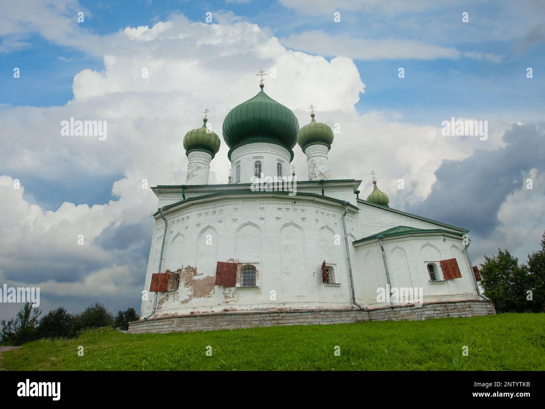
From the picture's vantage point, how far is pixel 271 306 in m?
12.9

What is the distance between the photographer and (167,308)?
13895 millimetres

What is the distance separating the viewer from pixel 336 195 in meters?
18.1

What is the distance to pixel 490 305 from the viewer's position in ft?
45.5

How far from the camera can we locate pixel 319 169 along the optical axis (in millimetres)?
20269

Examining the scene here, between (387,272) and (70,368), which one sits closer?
(70,368)

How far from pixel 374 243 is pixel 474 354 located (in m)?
10.5

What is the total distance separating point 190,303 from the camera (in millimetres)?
13336

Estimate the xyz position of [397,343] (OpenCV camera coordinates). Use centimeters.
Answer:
(273, 304, 670)

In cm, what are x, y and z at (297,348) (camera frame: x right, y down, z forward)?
(55, 317, 674)

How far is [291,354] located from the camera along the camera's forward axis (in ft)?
20.6

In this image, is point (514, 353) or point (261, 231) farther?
point (261, 231)

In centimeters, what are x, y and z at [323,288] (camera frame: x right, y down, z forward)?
(234, 380, 1394)

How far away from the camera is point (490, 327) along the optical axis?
8428 millimetres

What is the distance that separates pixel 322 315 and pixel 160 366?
831 cm

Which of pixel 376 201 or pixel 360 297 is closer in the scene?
pixel 360 297

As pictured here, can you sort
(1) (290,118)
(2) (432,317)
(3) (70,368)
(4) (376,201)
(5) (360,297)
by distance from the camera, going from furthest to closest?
(4) (376,201) → (1) (290,118) → (5) (360,297) → (2) (432,317) → (3) (70,368)

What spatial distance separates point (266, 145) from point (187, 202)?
731 centimetres

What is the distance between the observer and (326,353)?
6163 millimetres

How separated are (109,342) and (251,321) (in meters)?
5.16

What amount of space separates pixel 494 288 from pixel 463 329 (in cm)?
2373

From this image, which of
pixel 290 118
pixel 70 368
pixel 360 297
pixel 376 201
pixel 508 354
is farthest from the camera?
pixel 376 201

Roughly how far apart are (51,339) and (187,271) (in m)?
9.26
